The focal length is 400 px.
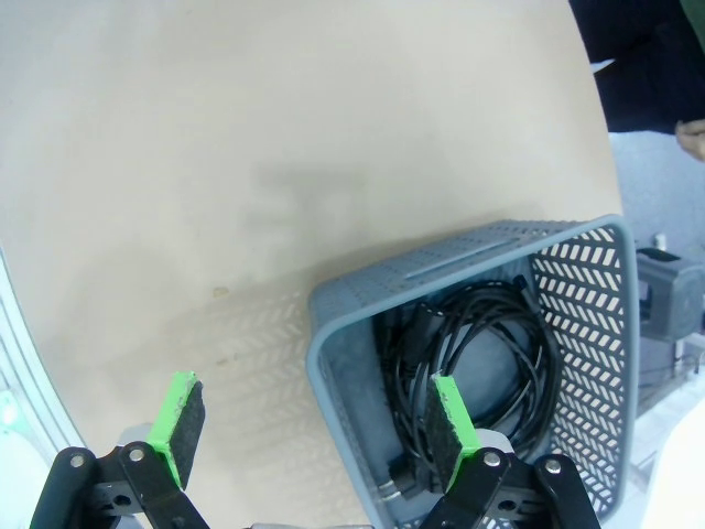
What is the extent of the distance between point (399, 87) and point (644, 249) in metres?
1.473

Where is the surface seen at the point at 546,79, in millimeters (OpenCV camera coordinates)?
(185, -186, 319)

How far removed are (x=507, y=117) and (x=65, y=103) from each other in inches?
14.95

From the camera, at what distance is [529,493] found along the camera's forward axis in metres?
0.080

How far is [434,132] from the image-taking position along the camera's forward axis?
1.018 feet

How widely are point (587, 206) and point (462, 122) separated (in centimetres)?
16.0

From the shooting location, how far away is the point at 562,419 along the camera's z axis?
36.0 cm

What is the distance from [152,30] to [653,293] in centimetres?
147.3

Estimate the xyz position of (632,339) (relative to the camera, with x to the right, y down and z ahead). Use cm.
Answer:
(20.4, 4.7, 24.0)

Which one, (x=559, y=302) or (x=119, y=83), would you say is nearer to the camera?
(x=119, y=83)

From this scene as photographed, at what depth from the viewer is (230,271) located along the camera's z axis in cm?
30.1

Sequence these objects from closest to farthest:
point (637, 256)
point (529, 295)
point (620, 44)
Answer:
1. point (529, 295)
2. point (620, 44)
3. point (637, 256)

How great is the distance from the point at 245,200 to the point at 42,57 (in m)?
0.237

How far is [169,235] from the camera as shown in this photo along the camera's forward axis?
0.941ft

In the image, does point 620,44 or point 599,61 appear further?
point 599,61

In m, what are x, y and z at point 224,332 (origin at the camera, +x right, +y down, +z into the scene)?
(-0.102, 0.045, 0.308)

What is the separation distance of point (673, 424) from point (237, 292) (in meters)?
2.153

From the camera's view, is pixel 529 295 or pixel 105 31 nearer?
pixel 105 31

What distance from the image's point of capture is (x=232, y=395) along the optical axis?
1.047ft

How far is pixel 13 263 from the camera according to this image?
0.262m

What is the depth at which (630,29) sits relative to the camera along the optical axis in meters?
0.486

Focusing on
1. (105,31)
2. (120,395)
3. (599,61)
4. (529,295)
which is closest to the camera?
(105,31)

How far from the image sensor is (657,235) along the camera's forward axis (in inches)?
54.44
